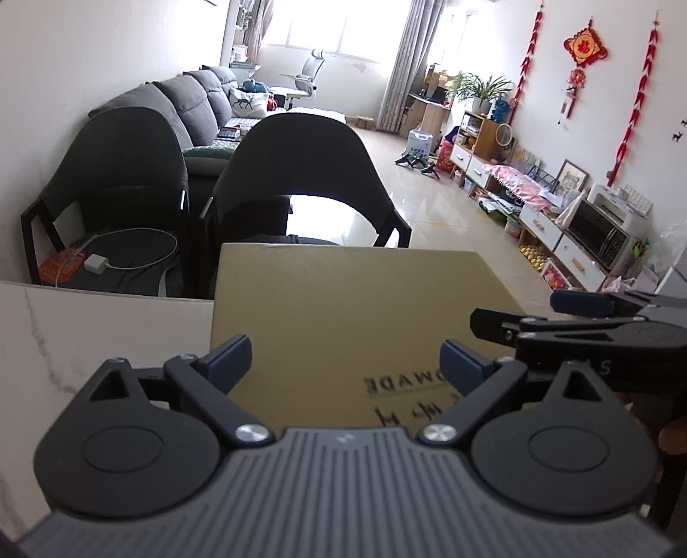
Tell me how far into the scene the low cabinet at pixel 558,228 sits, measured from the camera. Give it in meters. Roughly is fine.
1.9 meters.

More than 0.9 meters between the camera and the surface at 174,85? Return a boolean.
True

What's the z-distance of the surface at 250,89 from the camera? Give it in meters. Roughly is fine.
2.5 meters.

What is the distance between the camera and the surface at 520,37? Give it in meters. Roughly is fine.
2.3 meters.

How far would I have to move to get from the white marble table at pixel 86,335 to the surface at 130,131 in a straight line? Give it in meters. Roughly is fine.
0.7 meters.

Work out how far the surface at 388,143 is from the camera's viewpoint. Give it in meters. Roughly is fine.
3.9 meters.

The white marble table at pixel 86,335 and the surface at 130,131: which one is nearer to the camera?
The white marble table at pixel 86,335.

